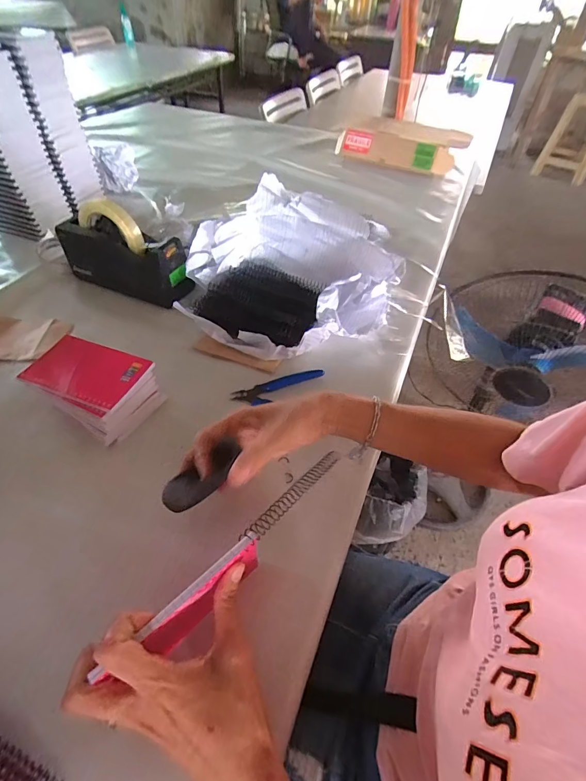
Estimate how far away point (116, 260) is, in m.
0.570
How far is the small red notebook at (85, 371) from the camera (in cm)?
44.3
